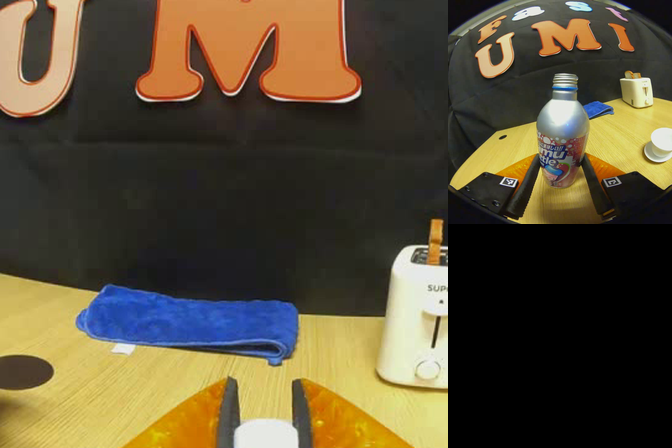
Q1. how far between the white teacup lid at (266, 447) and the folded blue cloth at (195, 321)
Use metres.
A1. 0.518 m

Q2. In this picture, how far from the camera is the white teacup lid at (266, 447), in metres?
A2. 0.102 m

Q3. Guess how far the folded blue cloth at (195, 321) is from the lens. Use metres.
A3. 0.608 m

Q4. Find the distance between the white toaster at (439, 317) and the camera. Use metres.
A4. 0.369 m

